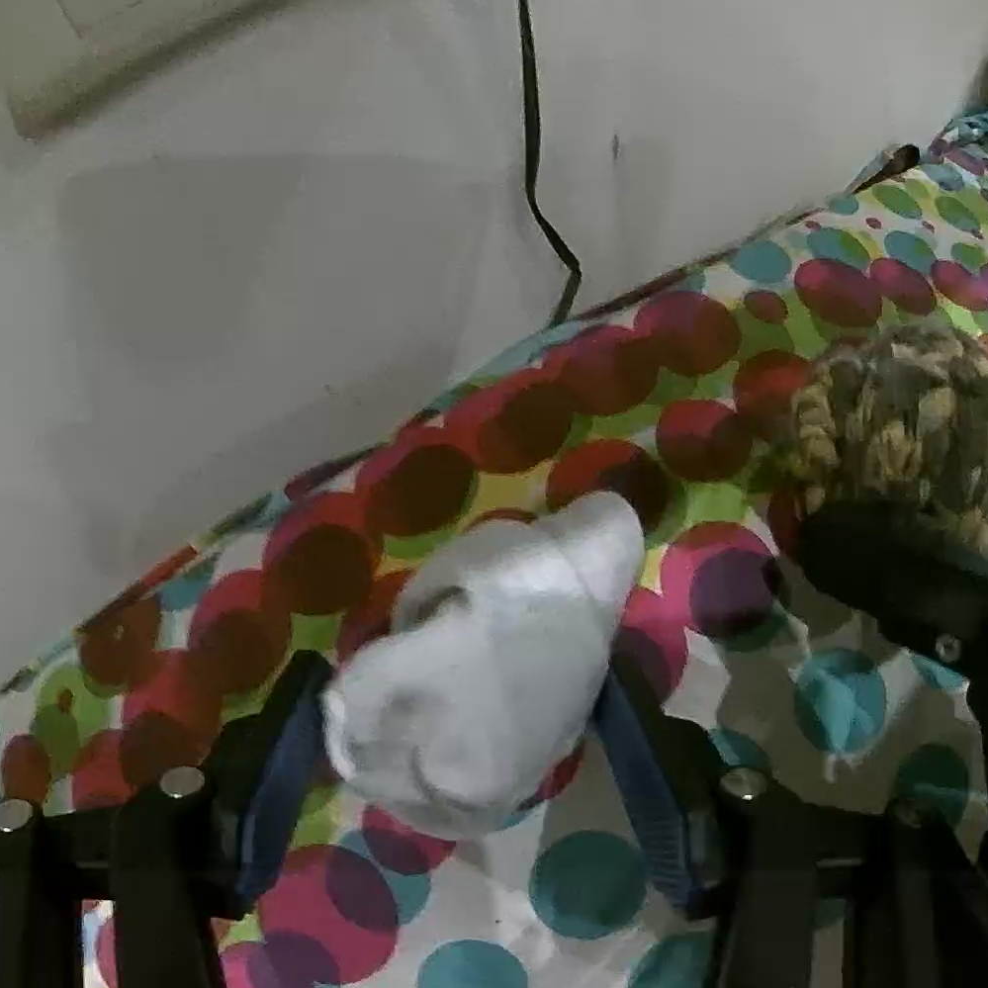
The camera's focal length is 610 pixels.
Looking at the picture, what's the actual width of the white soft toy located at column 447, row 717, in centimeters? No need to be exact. 4 cm.
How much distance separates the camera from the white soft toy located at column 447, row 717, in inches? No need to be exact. 4 in.
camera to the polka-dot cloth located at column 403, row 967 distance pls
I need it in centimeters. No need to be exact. 10 cm.
